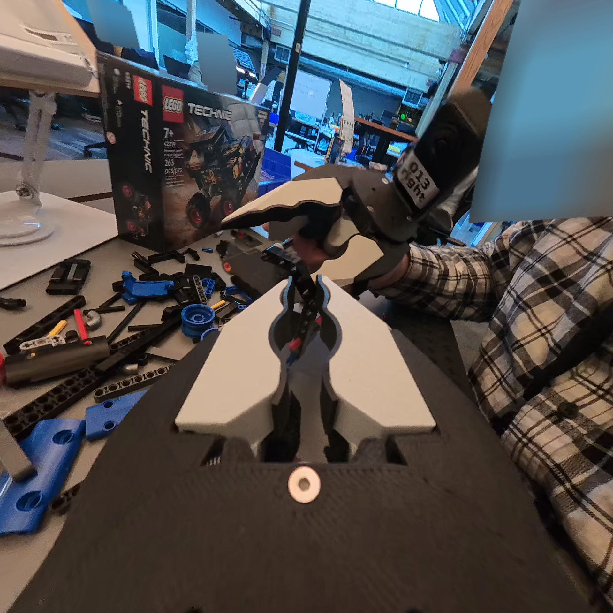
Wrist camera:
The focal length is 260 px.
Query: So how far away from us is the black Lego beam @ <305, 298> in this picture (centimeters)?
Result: 15.0 cm.
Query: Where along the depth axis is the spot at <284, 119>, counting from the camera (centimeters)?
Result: 145.9 cm.
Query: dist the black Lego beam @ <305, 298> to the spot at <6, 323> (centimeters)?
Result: 25.2 cm.
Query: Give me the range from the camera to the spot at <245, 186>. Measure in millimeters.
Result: 475 mm.
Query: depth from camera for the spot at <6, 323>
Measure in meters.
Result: 0.210 m.
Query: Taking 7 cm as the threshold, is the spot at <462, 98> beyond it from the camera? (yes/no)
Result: Yes.
